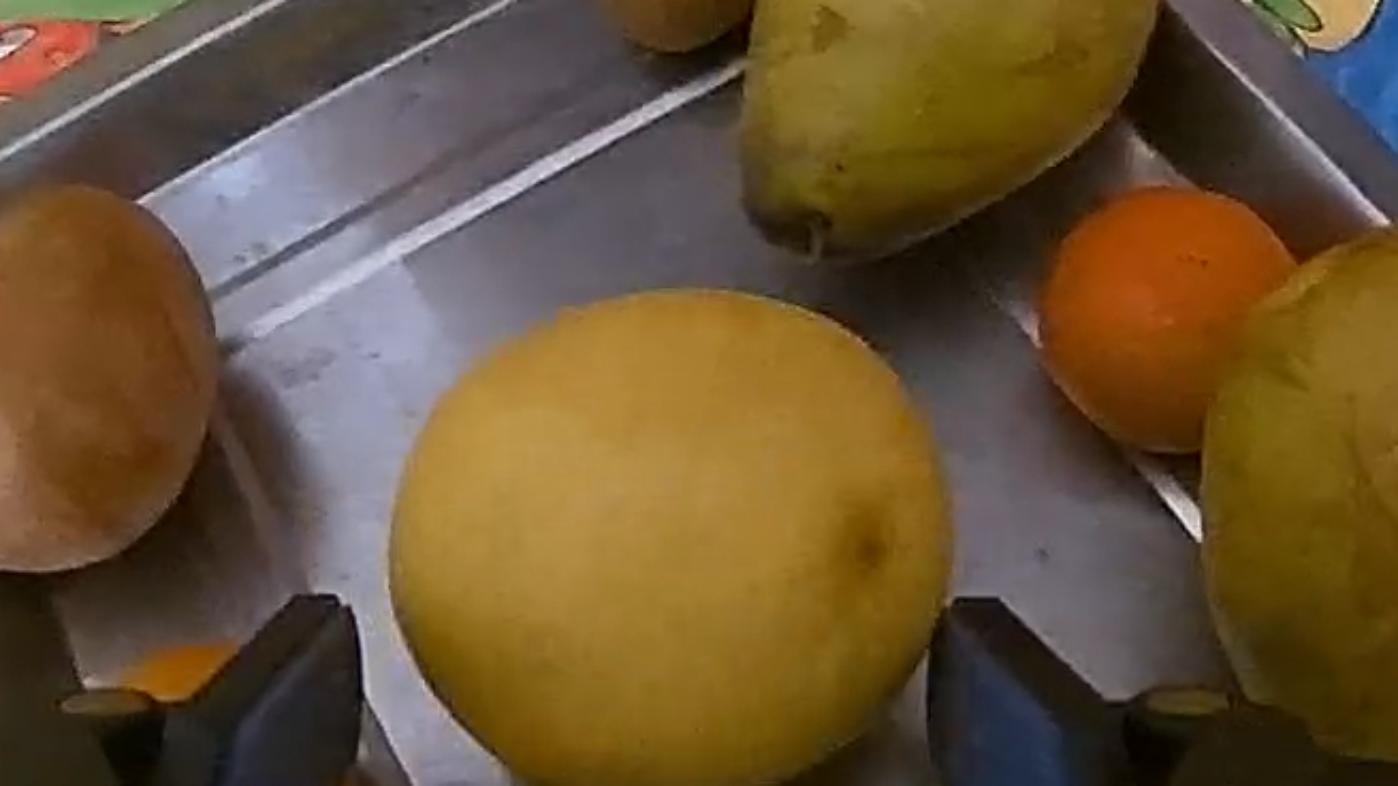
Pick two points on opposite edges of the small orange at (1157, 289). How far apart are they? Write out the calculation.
True size ≈ 3.0 cm
Edges: (1088, 418), (1210, 192)
Size in pixels = √((1210 - 1088)² + (418 - 192)²) = 257 px
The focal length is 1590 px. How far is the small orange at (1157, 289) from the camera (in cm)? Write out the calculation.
Depth = focal length · true size / size in pixels = 1590 · 3.0 / 257 = 18.6 cm
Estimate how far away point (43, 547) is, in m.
0.178
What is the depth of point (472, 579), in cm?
13.0
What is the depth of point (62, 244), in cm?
18.2
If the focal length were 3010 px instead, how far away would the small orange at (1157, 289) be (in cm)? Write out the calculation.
Depth = focal length · true size / size in pixels = 3010 · 3.0 / 257 = 35.1 cm
